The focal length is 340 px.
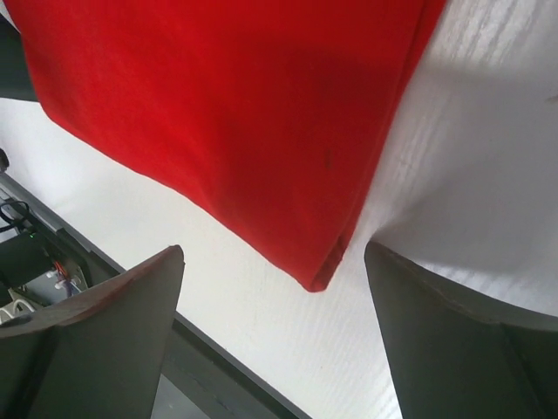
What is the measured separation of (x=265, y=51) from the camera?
0.12 meters

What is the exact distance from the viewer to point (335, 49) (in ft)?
0.37

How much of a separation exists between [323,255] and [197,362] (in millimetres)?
261

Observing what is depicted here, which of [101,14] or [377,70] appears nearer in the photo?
[377,70]

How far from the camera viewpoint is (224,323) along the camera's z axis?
0.29m

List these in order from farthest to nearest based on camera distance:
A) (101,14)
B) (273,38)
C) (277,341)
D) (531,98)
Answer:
(277,341), (101,14), (273,38), (531,98)

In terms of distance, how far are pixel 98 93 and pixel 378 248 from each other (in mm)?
178

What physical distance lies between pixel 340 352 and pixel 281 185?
0.12 metres

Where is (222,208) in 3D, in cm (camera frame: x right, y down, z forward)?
(-3.5, -0.3, 17.8)

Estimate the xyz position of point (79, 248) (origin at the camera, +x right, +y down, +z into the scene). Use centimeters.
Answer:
(-24.8, 4.2, 39.2)

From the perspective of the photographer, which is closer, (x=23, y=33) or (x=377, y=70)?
(x=377, y=70)

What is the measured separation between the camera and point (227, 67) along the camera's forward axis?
0.450 feet

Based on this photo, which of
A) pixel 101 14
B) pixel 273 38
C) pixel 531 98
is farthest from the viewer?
pixel 101 14

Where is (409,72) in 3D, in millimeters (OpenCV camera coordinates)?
(38, -44, 106)

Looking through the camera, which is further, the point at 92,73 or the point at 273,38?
the point at 92,73

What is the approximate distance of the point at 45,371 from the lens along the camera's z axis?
0.208ft

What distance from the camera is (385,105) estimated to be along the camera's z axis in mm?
114

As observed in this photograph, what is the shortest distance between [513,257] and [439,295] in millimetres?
53

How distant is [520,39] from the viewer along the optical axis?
90 mm

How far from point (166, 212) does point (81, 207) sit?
0.16 m

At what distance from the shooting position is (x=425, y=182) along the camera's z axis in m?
0.12

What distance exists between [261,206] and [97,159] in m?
0.19

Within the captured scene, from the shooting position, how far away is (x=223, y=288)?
260mm
